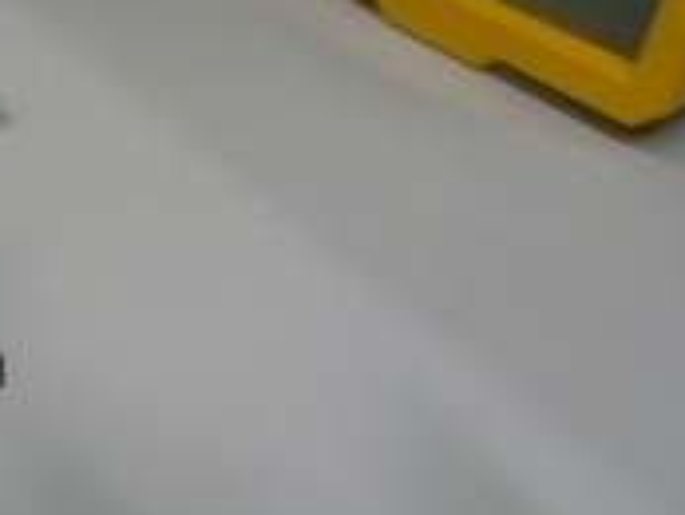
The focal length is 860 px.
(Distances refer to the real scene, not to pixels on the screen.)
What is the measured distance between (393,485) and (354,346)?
0.041 meters

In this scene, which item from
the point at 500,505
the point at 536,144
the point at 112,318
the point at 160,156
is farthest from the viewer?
the point at 536,144

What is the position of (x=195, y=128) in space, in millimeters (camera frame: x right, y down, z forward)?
(-50, -44, 287)

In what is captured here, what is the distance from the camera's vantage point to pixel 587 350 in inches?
9.21

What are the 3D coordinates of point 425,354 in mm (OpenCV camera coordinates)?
(21, 24, 223)

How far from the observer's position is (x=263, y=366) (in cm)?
21.0

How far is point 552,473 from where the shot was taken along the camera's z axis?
0.201m

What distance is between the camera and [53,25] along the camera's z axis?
32.8cm

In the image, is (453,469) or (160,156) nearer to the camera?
(453,469)

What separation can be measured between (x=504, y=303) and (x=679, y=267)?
63 millimetres

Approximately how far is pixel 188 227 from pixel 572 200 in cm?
12.8

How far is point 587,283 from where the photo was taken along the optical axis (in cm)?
25.7

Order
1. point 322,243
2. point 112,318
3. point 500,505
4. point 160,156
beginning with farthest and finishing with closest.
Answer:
point 160,156
point 322,243
point 112,318
point 500,505

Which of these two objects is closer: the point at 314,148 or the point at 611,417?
the point at 611,417

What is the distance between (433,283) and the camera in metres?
0.245

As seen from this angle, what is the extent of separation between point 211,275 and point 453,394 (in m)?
0.071

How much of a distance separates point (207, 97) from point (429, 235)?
10.0cm

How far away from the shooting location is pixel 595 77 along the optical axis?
31.5 cm

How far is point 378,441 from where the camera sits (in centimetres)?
19.9

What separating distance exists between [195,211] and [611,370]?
0.402 ft

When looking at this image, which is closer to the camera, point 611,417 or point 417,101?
point 611,417

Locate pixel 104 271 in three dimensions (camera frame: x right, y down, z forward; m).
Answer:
(-0.064, 0.004, 0.227)

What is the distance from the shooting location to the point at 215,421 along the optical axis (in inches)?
7.69
